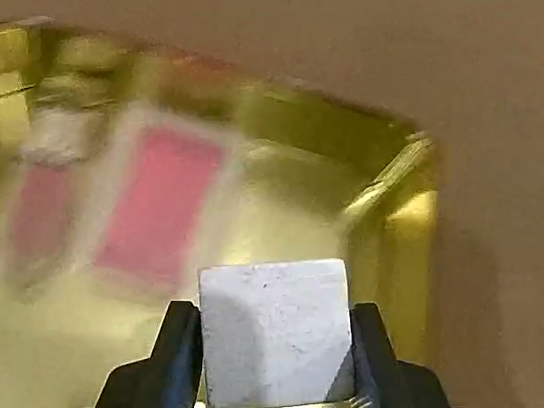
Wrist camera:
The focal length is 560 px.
The estimated width of the white cube is 2.9 centimetres.
